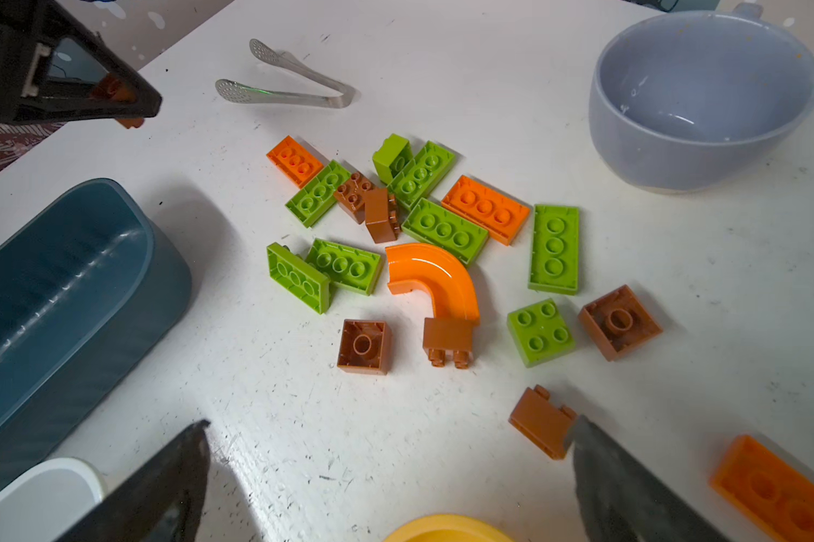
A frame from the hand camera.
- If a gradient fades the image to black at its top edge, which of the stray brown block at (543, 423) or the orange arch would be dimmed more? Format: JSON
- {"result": "the orange arch"}
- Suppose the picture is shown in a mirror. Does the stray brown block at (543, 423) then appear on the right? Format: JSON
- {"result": "no"}
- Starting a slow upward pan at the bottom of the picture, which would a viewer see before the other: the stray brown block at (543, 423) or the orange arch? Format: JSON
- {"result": "the stray brown block"}
